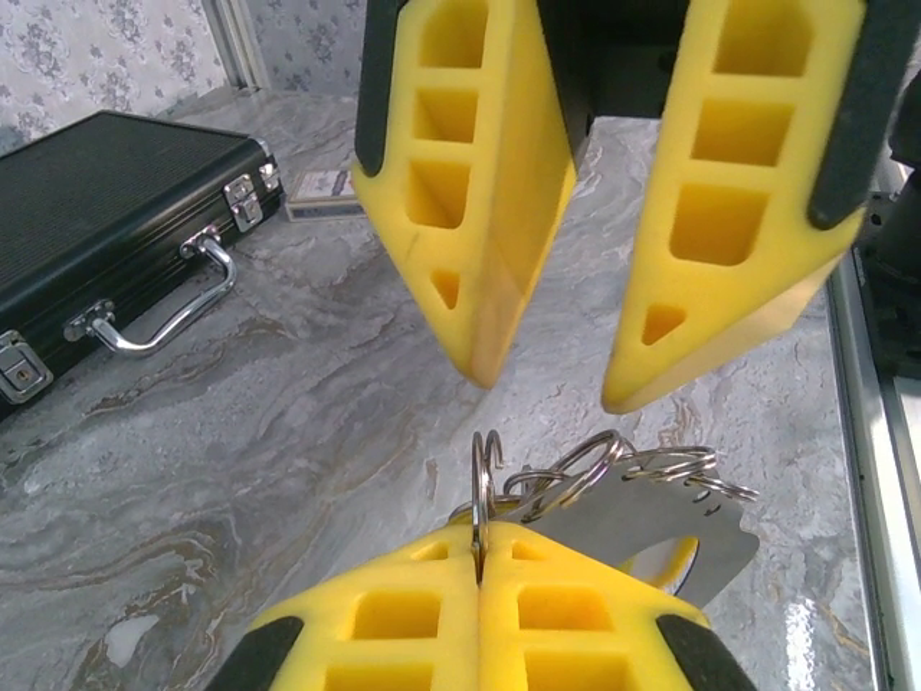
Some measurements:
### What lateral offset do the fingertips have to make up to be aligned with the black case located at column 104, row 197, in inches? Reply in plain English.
The lateral offset of the black case located at column 104, row 197 from the gripper fingertips is 10.3 in left.

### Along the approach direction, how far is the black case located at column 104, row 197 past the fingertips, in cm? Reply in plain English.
Ignoring sideways offset, the black case located at column 104, row 197 is ahead of the fingertips along the gripper's axis by 32.8 cm.

